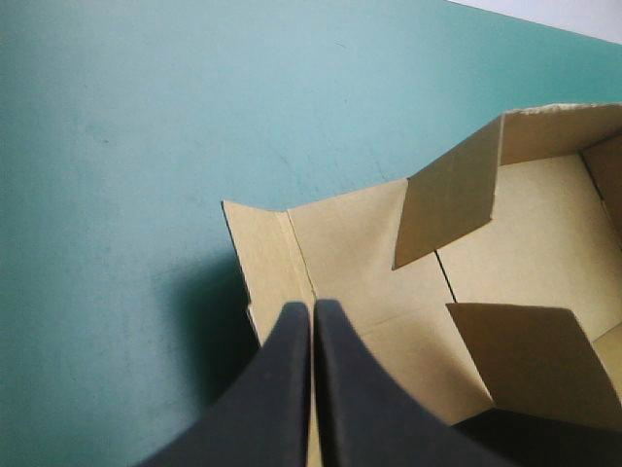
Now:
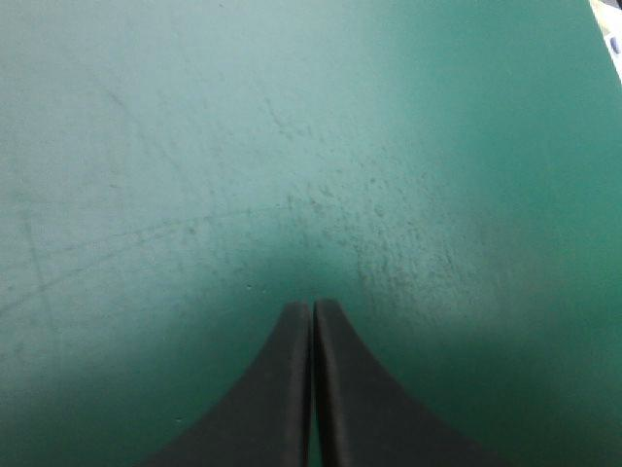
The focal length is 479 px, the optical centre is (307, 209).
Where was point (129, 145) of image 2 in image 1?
[292, 188]
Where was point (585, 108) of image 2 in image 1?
out of view
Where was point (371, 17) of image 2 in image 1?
[457, 103]
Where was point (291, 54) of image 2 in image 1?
[395, 131]
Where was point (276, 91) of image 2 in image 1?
[385, 156]
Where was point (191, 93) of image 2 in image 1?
[329, 157]
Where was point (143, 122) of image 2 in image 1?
[300, 174]
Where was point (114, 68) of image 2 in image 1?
[284, 141]
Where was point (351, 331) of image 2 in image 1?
on the gripper
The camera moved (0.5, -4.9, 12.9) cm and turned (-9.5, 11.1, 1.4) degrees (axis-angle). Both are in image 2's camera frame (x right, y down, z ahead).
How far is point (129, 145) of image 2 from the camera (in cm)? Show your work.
In image 1: (292, 188)
Lens distortion: small
With the camera's turn undone = (292, 188) rotated by (9.5, -11.1, -1.4) degrees = (194, 107)
Shift in x = 194 − 129 = 65 px
Pixels from centre = 194 − 307 = -113 px
Depth = (focal length × move right − pixels from centre × move ahead) ÷ shift = (479 × 0.5 − (-113) × 12.9) ÷ 65 = (239.5 − (-1457.7)) ÷ 65 = 1697.2 ÷ 65 = 26.1 cm
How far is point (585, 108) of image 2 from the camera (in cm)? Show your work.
In image 1: out of view, so can't triangulate
Depth ≈ 65.3 cm
